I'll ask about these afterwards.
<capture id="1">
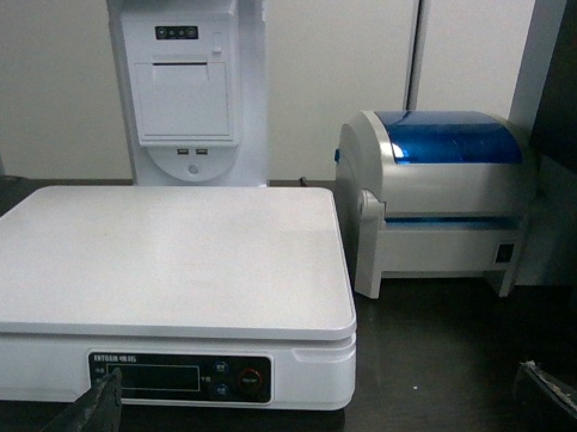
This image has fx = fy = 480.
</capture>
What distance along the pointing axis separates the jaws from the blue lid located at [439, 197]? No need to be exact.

369 mm

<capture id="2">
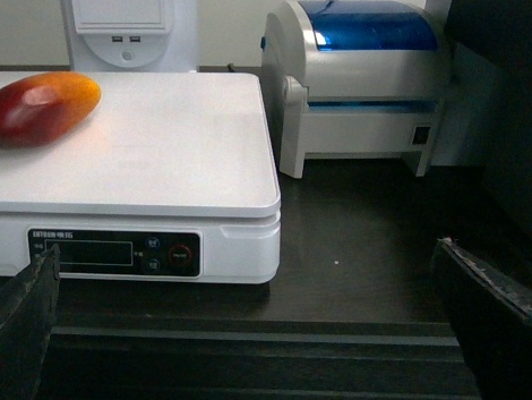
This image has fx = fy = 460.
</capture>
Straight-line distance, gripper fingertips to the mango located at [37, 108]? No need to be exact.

319 mm

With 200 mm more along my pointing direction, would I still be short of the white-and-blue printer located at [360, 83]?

yes

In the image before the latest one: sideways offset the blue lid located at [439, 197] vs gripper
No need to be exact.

right: 151 mm

